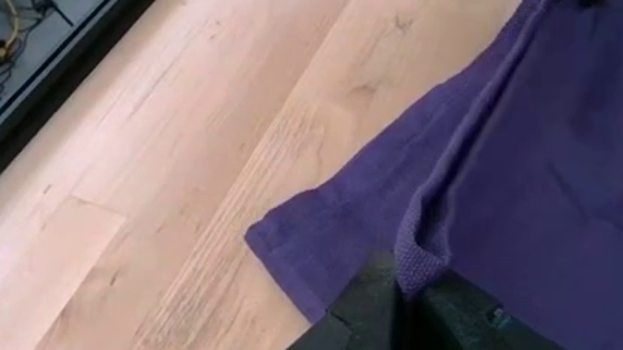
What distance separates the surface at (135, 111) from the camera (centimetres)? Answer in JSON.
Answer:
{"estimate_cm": 30.1}
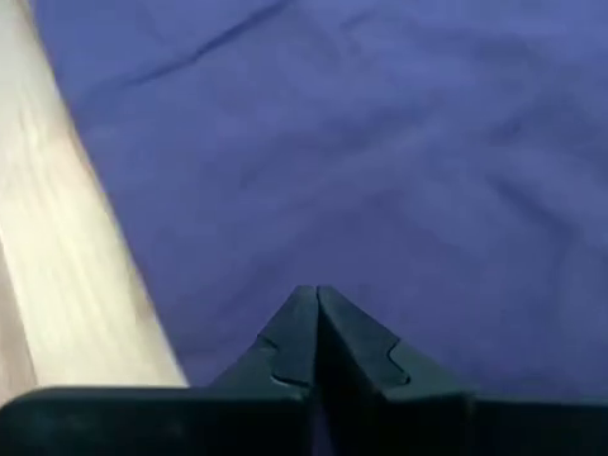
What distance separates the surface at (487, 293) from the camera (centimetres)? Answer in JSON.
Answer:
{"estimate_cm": 11.6}
